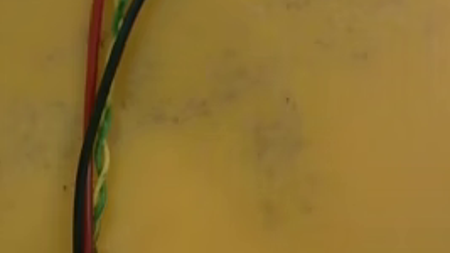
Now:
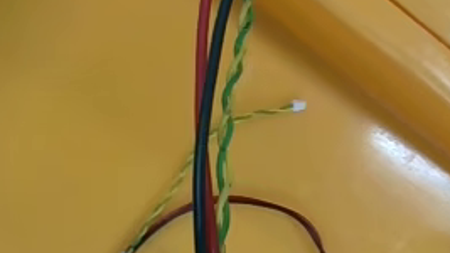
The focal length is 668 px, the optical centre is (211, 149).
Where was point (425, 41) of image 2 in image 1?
out of view
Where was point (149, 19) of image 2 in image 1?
out of view
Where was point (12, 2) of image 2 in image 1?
out of view
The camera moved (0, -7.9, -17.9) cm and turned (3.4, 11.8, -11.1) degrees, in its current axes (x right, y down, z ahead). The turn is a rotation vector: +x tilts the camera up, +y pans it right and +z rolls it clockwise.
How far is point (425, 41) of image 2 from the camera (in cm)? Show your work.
Same point in image 1: out of view, so can't triangulate
Estimated depth ~ 22.5 cm
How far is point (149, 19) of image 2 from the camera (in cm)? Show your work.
Same point in image 1: out of view, so can't triangulate
Estimated depth ~ 27.2 cm
